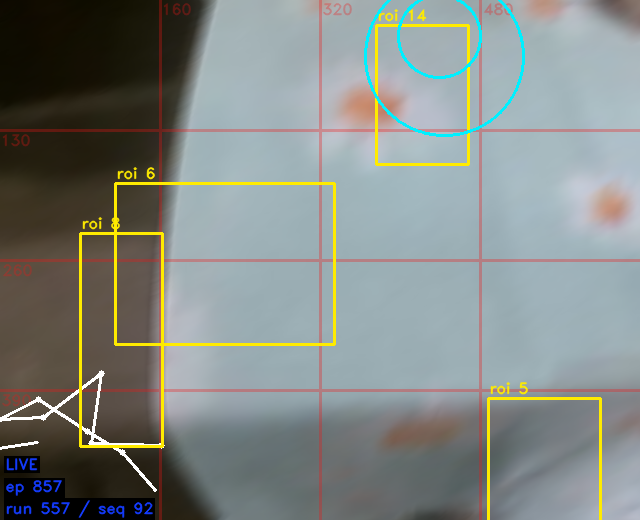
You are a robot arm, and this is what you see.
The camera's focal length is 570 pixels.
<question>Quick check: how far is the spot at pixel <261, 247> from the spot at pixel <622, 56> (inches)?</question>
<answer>9.4 in</answer>
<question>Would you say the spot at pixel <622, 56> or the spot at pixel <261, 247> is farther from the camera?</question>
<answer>the spot at pixel <622, 56></answer>
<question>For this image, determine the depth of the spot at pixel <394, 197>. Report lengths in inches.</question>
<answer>7.9 in</answer>
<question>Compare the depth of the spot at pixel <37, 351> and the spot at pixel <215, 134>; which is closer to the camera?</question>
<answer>the spot at pixel <37, 351></answer>
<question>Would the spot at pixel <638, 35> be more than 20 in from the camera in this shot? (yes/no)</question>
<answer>no</answer>
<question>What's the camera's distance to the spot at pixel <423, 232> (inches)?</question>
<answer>7.5 in</answer>
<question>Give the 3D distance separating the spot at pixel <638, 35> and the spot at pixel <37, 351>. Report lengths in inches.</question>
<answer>14.1 in</answer>
